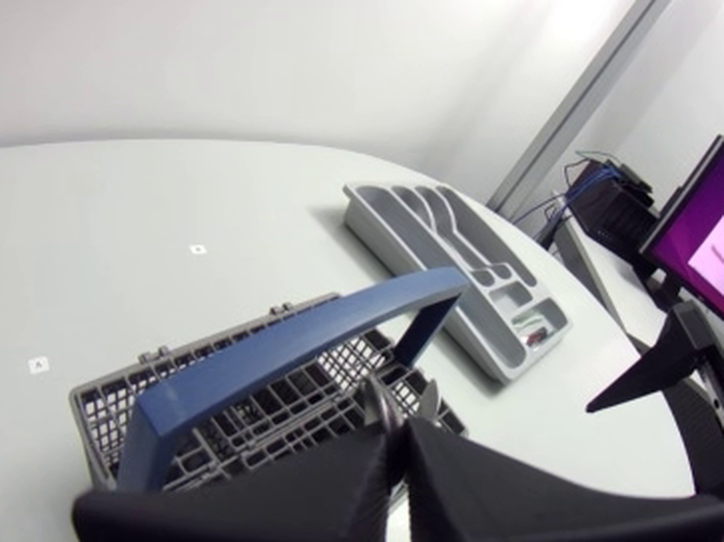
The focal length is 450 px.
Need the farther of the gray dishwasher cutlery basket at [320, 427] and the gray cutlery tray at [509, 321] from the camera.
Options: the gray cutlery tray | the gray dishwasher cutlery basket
the gray cutlery tray
